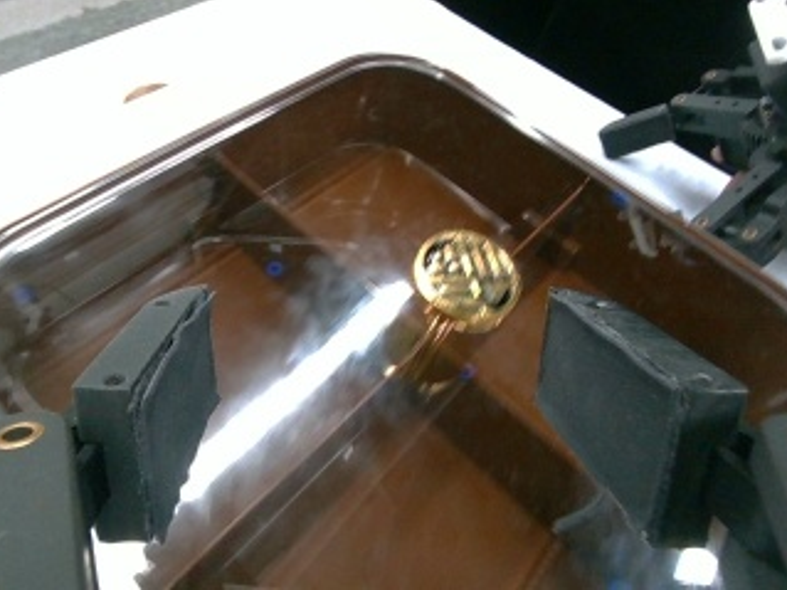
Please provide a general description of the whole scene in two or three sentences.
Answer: A glossy brown, see-through container with a raised rim rests on a white surface, and a gold-coloured item with a patterned round head lies in it. Two dark gripper fingers extend into view from the left and right edges. Another dark mechanical device is partly visible at the upper right, and a bright reflection shines on the container.
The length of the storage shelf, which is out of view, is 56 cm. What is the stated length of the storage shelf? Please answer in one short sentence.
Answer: The stated length of the storage shelf is 56 cm.
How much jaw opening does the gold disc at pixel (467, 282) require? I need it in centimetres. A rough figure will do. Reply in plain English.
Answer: The physical width of the gold disc at pixel (467, 282) comes out to 3 cm.
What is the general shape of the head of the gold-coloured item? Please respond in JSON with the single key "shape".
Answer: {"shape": "round"}
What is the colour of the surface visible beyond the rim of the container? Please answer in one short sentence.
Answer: The surface beyond the rim is white.
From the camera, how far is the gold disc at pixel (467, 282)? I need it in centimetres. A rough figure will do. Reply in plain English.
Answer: The gold disc at pixel (467, 282) appears at a camera distance of 16 cm.
